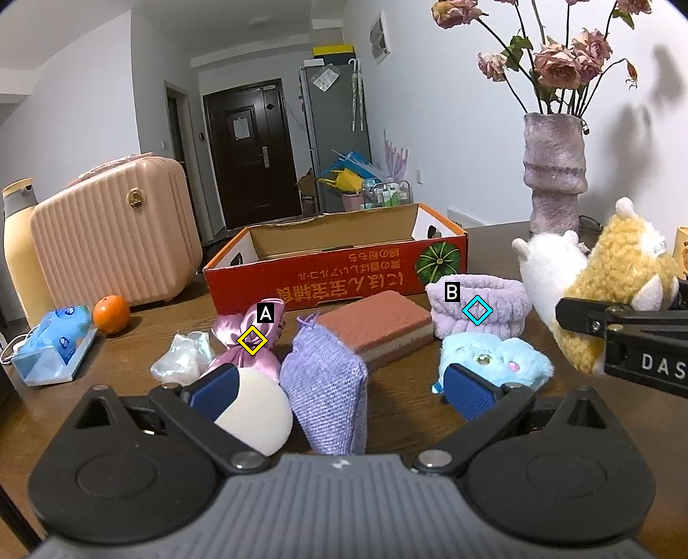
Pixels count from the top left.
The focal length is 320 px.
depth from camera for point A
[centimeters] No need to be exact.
approximately 25 centimeters

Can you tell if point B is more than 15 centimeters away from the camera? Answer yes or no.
yes

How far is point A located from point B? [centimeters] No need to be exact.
approximately 20 centimeters

